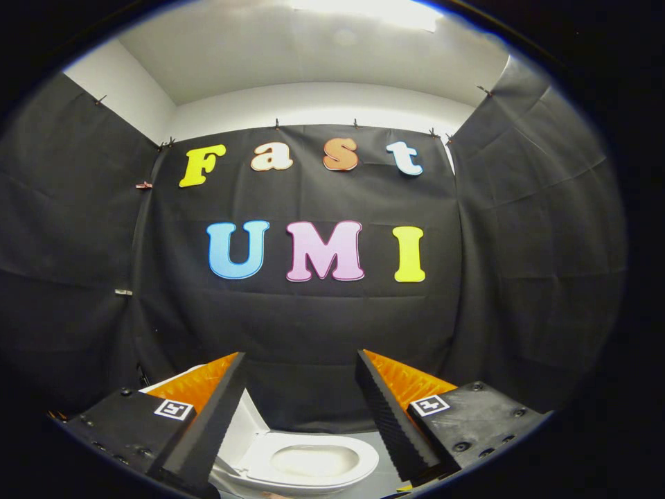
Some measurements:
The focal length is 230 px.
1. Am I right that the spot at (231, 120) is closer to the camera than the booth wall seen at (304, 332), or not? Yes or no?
no
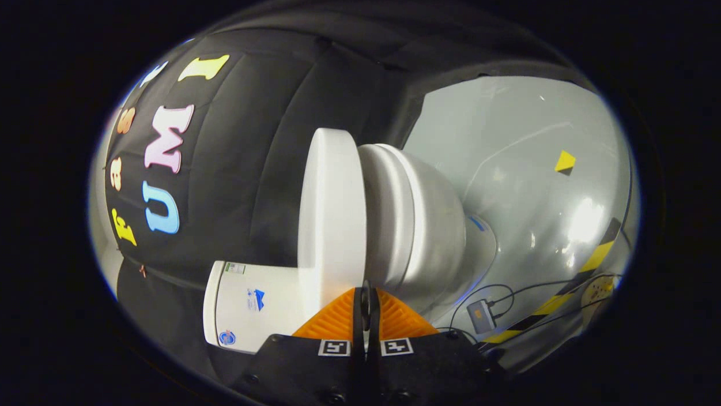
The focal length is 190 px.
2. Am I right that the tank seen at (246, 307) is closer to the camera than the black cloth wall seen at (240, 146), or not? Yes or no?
yes
